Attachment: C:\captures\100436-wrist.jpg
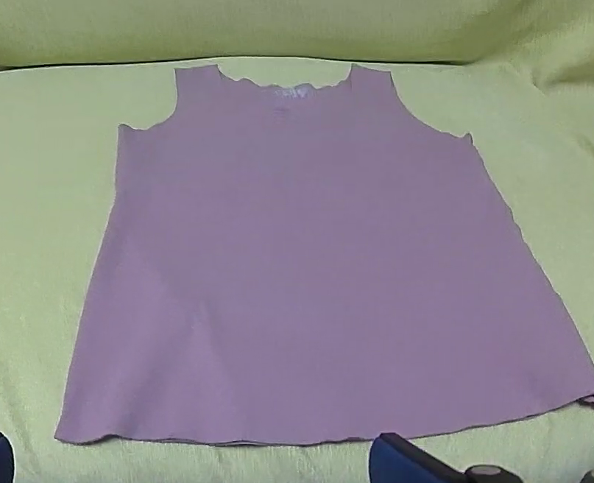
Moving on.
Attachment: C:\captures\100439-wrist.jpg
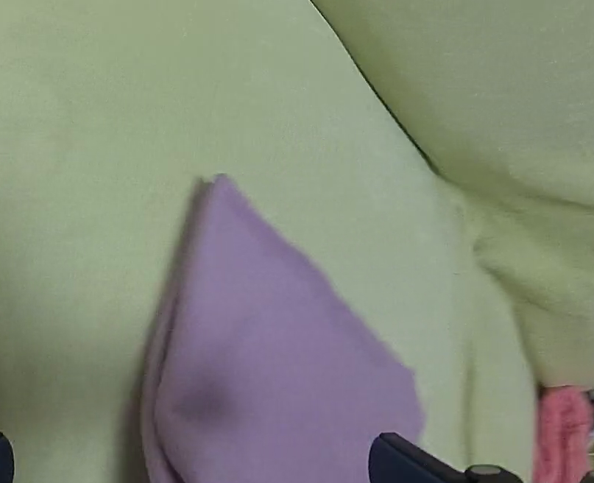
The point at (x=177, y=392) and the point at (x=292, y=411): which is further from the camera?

the point at (x=292, y=411)

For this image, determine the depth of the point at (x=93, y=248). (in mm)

201 mm

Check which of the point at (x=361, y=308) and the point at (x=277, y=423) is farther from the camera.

the point at (x=361, y=308)

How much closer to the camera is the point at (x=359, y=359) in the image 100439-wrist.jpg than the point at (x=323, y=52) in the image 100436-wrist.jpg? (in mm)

380 mm

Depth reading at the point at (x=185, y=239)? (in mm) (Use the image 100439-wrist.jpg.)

246 mm

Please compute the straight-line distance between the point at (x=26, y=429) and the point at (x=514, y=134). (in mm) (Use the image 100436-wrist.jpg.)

598 mm

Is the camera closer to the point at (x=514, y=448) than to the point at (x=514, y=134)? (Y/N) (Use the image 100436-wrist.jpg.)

Y

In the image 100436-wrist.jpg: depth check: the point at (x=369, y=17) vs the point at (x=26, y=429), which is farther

the point at (x=369, y=17)

